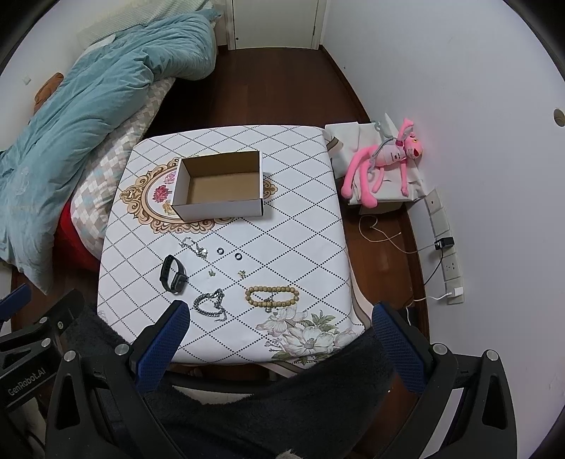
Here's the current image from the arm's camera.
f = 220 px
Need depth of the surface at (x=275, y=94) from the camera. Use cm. About 125.9cm
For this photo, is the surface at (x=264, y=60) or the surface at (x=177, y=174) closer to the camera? The surface at (x=177, y=174)
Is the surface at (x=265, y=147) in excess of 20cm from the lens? Yes
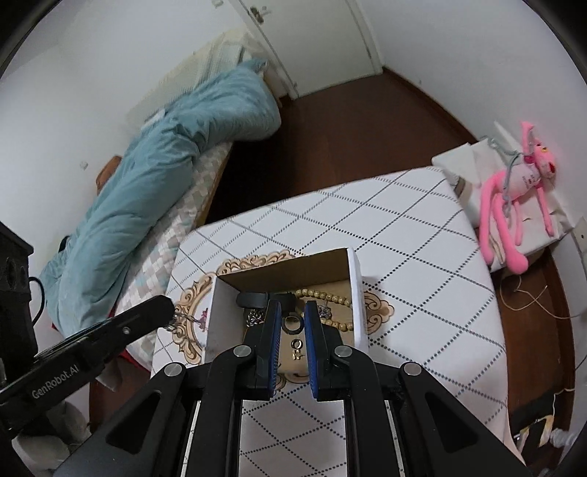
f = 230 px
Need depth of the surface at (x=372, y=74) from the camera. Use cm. About 155.2cm
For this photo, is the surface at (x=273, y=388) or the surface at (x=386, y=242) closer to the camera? The surface at (x=273, y=388)
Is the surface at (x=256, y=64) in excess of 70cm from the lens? Yes
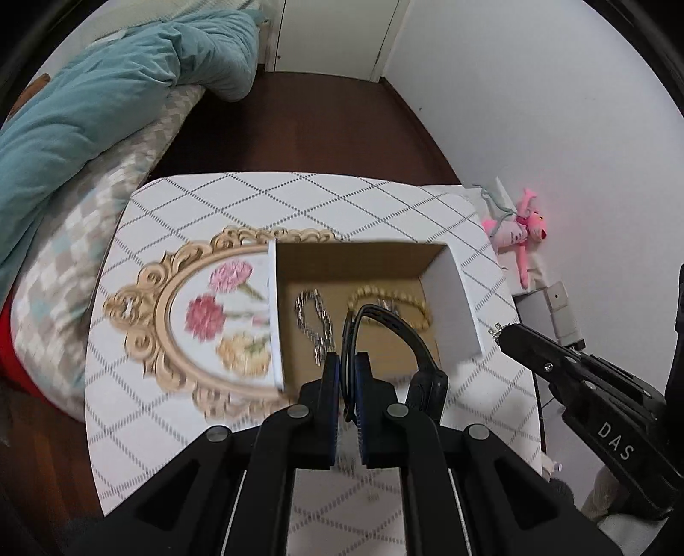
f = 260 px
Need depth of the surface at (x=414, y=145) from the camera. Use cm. About 128.6cm
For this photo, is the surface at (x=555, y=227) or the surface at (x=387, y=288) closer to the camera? The surface at (x=387, y=288)
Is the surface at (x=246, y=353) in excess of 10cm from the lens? Yes
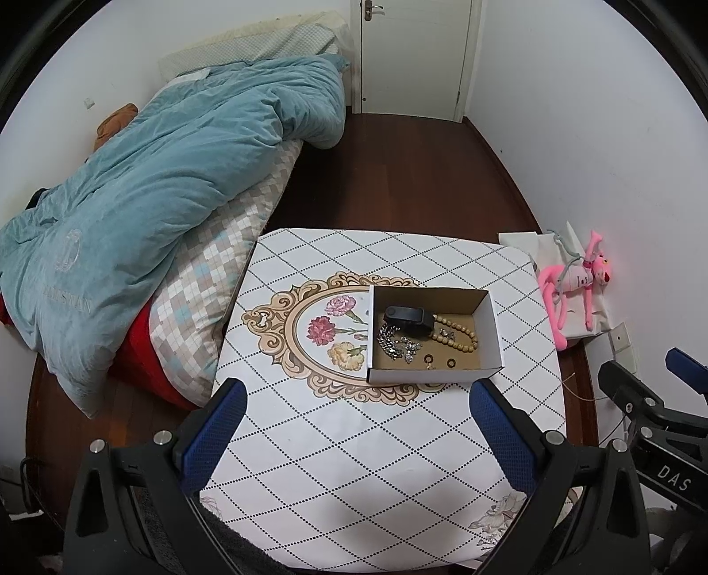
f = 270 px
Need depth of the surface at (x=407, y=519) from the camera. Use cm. About 26.9cm
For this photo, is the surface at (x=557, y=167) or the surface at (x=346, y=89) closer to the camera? The surface at (x=557, y=167)
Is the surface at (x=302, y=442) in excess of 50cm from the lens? No
